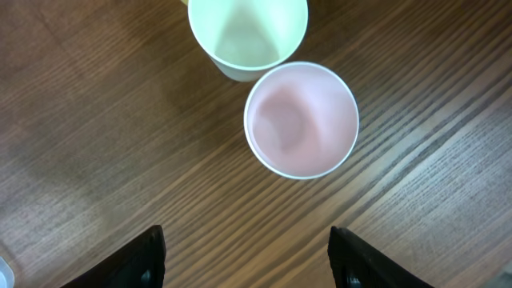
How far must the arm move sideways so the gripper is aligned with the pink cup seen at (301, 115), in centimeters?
4.5 cm right
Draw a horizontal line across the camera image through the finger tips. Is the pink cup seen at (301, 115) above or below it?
above
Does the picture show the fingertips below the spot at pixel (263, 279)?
no
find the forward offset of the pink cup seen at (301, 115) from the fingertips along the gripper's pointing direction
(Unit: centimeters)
16.8 cm
